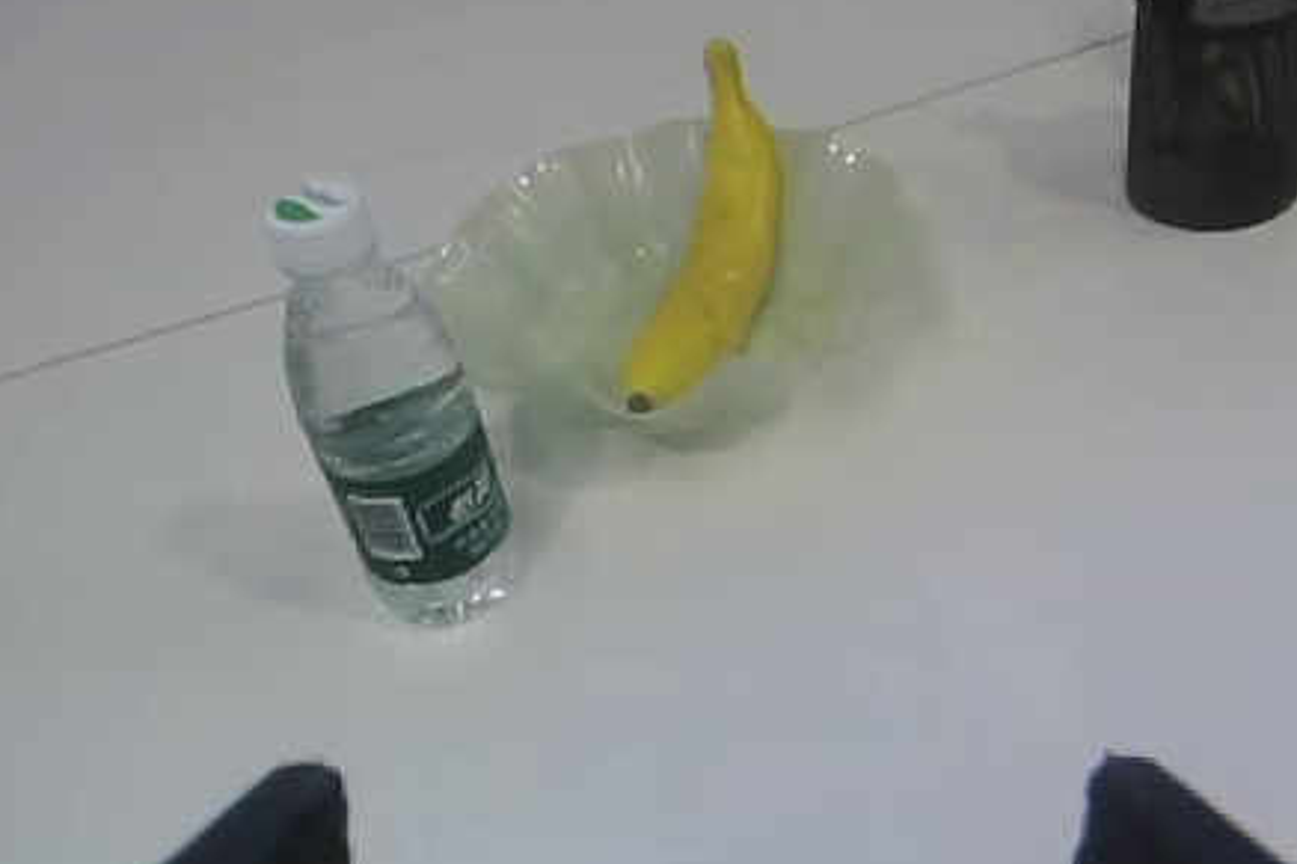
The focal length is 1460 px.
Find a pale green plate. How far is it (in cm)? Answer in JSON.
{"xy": [556, 268], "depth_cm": 69.4}
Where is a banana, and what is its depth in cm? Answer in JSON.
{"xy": [701, 319], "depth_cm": 62.2}
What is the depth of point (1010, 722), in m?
0.486
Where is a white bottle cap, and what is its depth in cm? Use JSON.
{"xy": [319, 224], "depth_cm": 44.9}
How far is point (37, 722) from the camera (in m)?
0.551
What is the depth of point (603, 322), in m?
0.689
